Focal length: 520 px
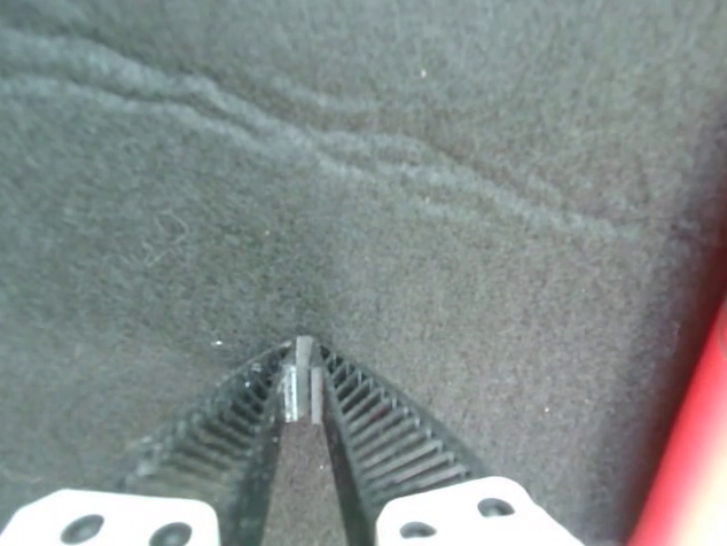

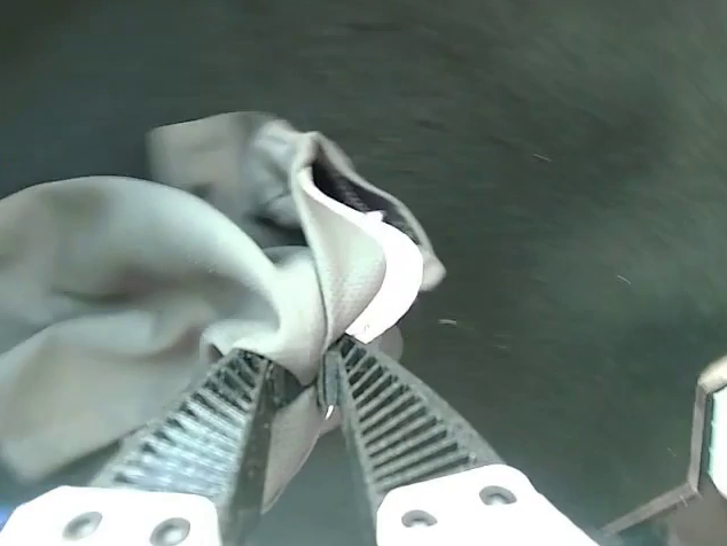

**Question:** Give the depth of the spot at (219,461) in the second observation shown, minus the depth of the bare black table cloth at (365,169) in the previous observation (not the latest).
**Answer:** -50mm

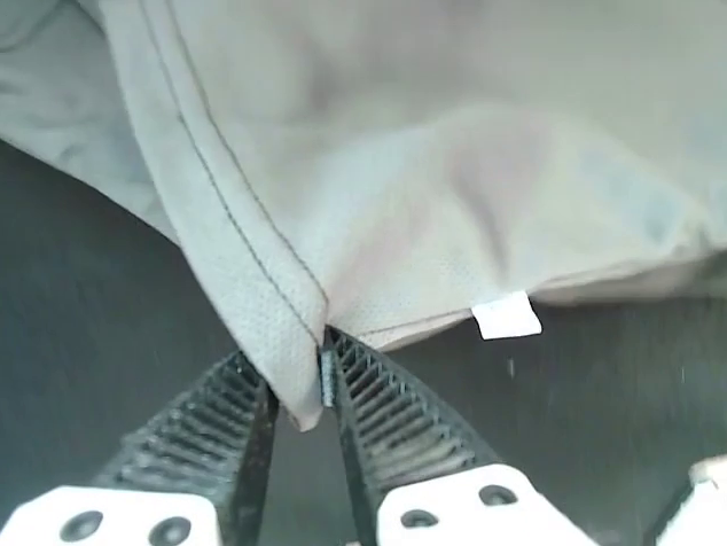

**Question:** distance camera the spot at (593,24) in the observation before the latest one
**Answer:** 277mm

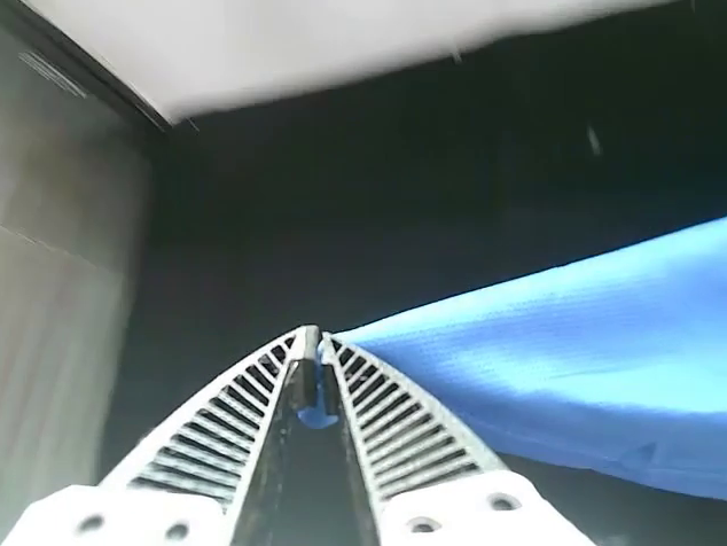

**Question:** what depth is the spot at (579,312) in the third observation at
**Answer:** 234mm

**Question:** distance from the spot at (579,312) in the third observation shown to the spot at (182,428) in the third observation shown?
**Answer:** 192mm

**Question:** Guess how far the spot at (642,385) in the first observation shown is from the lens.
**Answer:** 166mm

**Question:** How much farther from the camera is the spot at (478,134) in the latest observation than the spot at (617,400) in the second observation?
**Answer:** 182mm

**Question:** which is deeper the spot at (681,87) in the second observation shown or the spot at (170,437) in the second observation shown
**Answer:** The spot at (681,87) in the second observation shown

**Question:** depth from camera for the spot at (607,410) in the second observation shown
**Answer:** 274mm

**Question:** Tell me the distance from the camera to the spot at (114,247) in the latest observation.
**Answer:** 565mm

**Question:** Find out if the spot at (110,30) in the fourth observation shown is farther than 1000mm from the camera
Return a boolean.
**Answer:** False

